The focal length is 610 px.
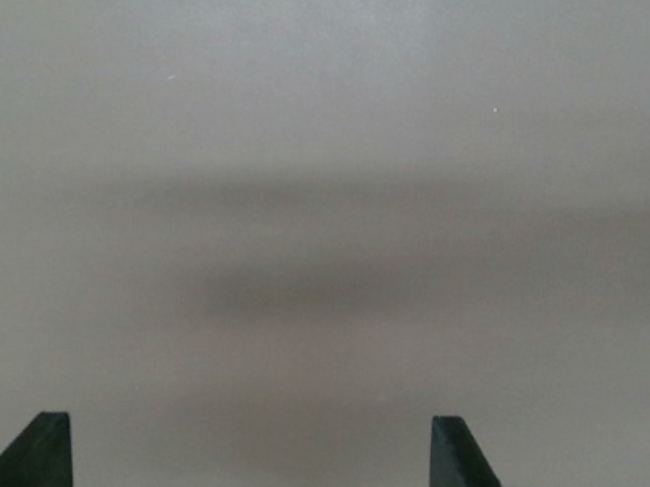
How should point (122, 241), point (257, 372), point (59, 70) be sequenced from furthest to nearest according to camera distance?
1. point (257, 372)
2. point (122, 241)
3. point (59, 70)

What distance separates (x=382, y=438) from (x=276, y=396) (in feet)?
0.361

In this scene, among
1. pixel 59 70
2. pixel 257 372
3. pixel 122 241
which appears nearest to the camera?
pixel 59 70

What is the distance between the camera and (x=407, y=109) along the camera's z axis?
51.4 centimetres

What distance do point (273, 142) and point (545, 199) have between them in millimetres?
241

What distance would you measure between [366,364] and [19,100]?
0.390 m

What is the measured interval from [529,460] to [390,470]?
133 mm

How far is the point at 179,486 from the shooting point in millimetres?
613

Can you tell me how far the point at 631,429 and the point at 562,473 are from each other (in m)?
0.078

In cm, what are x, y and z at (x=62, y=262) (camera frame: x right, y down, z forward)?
(-23.9, 1.7, 54.6)

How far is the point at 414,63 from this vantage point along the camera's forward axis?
0.503 m

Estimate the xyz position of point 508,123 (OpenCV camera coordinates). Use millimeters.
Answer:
(155, -102, 520)

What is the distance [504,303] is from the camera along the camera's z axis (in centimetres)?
56.6

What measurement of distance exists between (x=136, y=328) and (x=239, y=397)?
0.384 ft

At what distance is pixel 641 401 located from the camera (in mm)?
597

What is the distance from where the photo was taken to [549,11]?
1.621 feet

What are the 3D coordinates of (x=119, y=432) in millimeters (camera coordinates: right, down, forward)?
(-200, 183, 596)

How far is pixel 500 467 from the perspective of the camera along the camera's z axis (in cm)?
61.4

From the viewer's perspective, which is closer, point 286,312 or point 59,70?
point 59,70

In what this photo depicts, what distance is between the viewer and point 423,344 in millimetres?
576

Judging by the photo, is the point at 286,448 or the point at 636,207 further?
the point at 286,448

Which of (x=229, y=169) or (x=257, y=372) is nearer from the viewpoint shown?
(x=229, y=169)

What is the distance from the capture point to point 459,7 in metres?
0.491
